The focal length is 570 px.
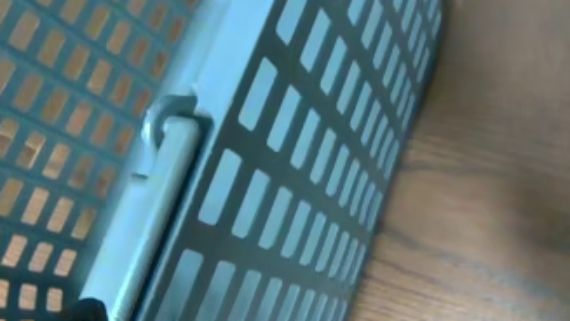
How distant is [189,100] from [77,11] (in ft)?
1.011

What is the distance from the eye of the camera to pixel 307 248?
0.899 feet

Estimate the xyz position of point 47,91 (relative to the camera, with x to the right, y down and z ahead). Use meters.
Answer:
(-0.167, -0.049, 0.415)

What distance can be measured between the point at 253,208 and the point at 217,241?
0.088ft

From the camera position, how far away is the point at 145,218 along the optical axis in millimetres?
143

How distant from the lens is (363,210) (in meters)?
0.358

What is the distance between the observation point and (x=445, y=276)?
39.0cm

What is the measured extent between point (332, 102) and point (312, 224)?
0.196ft

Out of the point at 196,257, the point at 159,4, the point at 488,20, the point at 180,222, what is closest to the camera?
the point at 180,222

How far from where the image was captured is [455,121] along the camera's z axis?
0.421m

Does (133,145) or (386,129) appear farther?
(133,145)

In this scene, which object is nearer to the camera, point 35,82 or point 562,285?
point 562,285

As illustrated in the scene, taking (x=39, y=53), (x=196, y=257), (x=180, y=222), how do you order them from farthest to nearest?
(x=39, y=53) → (x=196, y=257) → (x=180, y=222)

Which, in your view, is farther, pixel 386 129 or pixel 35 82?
pixel 35 82

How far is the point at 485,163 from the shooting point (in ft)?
1.315

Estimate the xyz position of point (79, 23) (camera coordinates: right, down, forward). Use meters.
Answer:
(-0.151, -0.101, 0.427)

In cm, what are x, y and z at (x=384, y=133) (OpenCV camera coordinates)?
(6.4, -1.7, 35.9)

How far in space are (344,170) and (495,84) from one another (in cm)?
18.4

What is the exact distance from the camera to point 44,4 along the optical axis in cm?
40.2

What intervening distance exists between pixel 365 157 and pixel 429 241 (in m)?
0.109

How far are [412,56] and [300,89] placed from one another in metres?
0.172

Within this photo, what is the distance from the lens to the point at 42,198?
0.438 m

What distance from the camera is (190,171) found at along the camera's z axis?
0.153m
